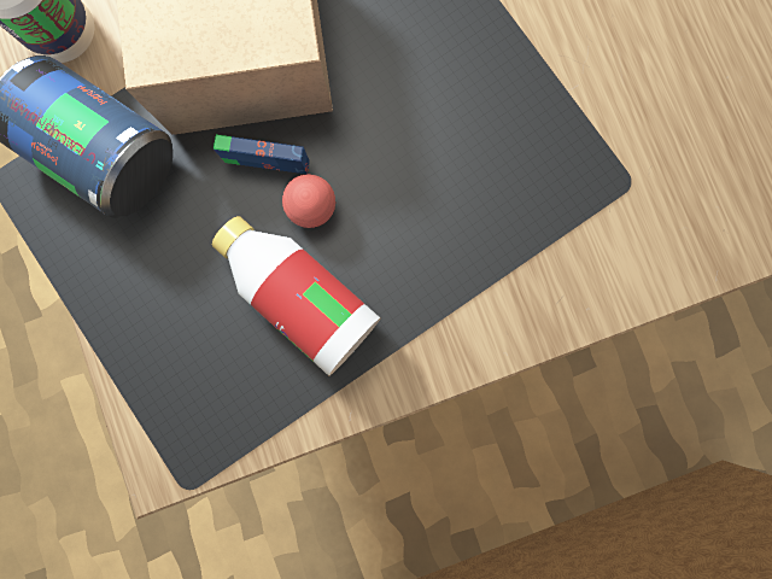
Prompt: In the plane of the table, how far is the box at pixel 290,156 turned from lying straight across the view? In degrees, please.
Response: 8 degrees

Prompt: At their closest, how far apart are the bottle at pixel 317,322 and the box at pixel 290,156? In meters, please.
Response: 0.046 metres

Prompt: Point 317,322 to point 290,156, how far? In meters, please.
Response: 0.127 metres

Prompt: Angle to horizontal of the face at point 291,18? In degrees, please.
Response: 0 degrees

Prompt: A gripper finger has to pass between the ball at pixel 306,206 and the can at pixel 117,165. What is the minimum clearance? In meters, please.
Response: 0.090 metres

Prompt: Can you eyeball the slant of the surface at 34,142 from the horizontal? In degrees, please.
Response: 37 degrees

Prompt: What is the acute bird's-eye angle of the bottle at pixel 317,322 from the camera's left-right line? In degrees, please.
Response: 42 degrees

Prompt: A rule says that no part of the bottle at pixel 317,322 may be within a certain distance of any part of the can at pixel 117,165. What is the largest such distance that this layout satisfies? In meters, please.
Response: 0.070 metres

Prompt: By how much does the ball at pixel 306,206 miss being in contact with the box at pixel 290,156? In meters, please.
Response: 0.007 metres

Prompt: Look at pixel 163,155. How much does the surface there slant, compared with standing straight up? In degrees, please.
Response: 0 degrees

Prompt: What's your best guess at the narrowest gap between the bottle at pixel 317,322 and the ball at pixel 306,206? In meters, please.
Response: 0.013 metres

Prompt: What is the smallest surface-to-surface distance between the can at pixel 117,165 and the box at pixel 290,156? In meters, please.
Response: 0.033 metres

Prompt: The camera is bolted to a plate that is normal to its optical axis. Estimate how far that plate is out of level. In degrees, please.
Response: 6 degrees

